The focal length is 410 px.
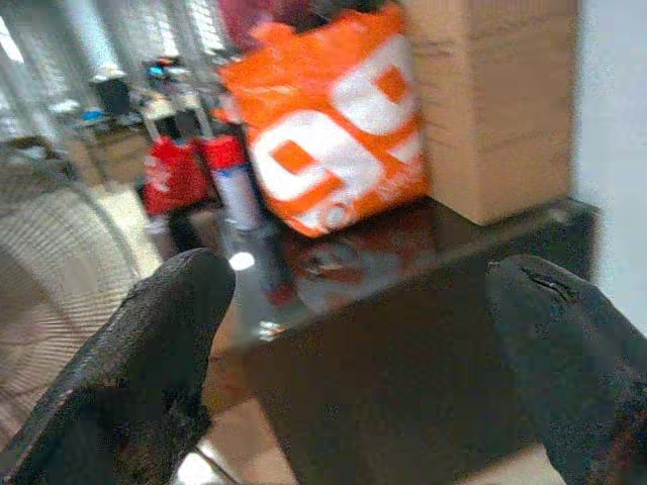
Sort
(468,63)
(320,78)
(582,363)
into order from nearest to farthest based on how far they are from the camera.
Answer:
(582,363)
(468,63)
(320,78)

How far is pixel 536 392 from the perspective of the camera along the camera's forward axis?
0.257 feet

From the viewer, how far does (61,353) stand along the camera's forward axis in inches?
21.88

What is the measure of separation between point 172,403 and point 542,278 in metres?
0.073

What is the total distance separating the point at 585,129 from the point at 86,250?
0.726m

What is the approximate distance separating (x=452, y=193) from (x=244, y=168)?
0.379 m

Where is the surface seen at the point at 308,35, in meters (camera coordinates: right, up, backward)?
(-0.024, 0.304, -0.597)

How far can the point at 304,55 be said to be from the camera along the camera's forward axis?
1.980ft

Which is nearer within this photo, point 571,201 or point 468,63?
point 468,63

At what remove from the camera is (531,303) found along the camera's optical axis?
0.259ft

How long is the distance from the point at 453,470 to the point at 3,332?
78.8 cm

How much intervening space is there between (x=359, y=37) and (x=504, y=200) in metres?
0.325

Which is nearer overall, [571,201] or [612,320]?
[612,320]

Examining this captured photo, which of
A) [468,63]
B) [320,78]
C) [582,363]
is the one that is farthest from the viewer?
[320,78]

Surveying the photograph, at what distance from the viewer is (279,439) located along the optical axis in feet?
1.983

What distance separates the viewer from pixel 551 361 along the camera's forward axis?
7.4 centimetres

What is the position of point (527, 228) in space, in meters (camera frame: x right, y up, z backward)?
(0.294, 0.021, -0.592)

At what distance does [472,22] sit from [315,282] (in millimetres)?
396

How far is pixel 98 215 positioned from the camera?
1.836ft

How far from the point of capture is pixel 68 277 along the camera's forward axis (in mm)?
557

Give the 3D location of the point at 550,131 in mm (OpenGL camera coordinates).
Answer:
(324, 160, -585)

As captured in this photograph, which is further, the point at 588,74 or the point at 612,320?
the point at 588,74

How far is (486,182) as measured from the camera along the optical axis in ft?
1.950
